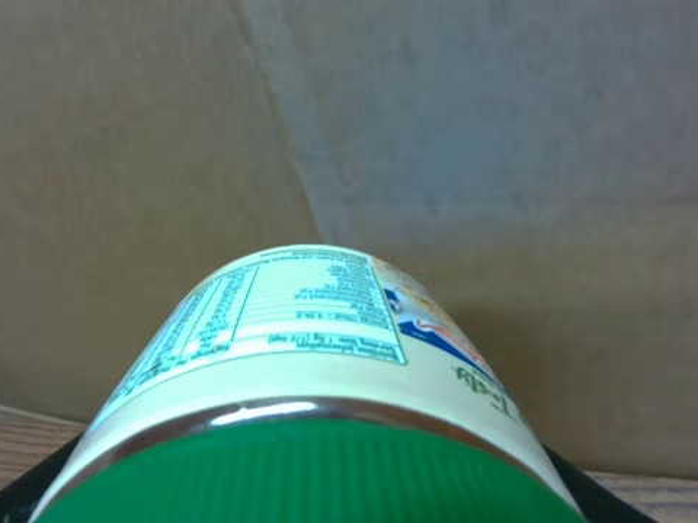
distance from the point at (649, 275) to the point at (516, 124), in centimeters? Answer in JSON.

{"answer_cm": 7.1}

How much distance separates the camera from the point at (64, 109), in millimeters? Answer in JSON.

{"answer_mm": 190}

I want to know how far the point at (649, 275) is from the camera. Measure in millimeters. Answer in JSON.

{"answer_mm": 167}

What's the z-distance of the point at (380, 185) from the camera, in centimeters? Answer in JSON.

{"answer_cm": 17.3}

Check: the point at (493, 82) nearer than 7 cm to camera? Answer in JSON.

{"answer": false}

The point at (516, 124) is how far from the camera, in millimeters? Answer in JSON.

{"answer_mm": 149}

